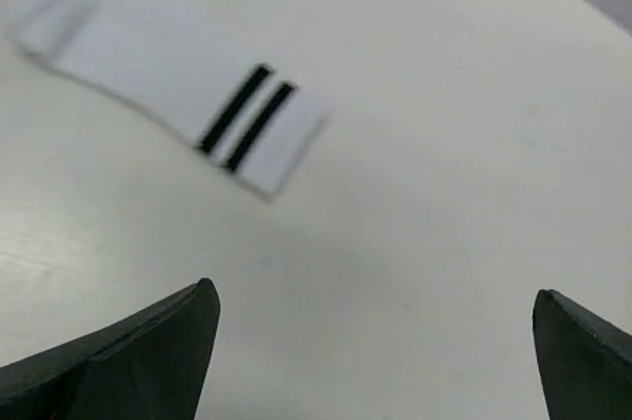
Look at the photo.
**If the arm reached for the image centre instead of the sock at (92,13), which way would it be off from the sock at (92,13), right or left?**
Right.

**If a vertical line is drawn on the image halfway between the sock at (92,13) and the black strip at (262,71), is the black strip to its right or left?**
Right.

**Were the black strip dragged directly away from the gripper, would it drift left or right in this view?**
Left.

